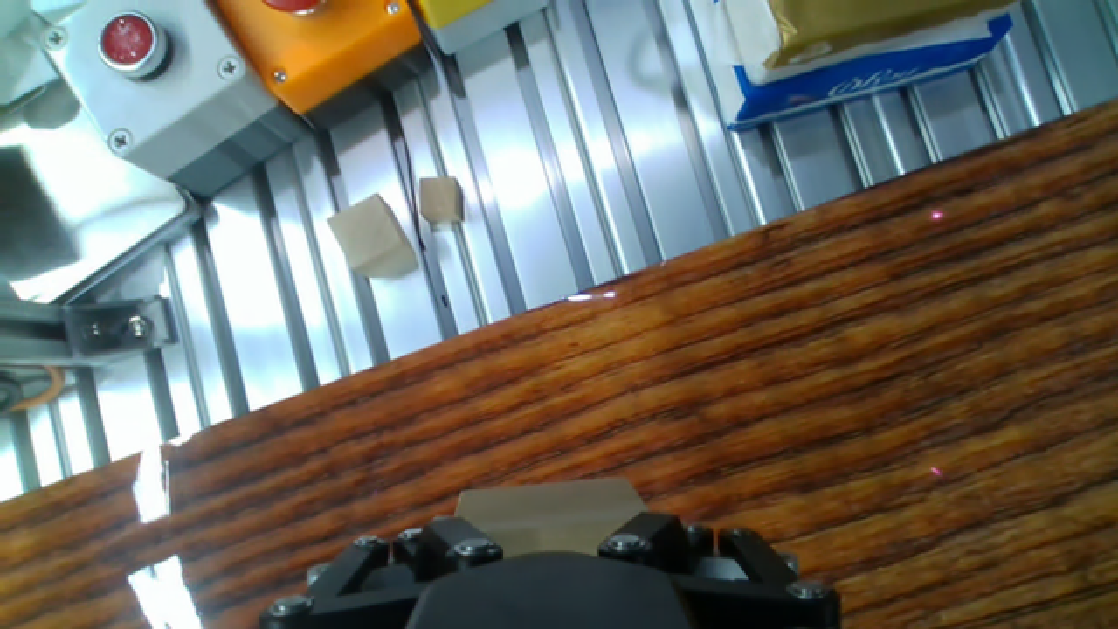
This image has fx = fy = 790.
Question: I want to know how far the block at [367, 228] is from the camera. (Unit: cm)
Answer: About 41.0 cm from the camera.

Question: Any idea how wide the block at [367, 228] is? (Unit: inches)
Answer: It measures about 1.3 in.

